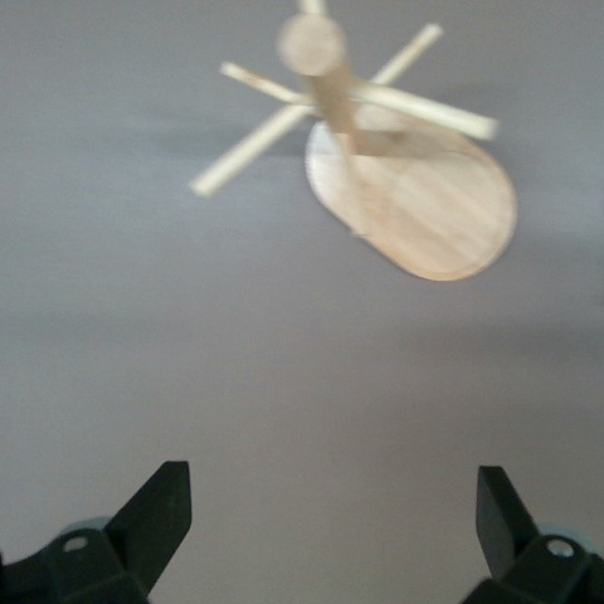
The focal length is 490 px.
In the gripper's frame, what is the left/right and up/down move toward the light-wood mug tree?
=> right: 3.7 cm, then up: 17.2 cm
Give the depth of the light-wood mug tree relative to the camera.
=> around 48.1 cm
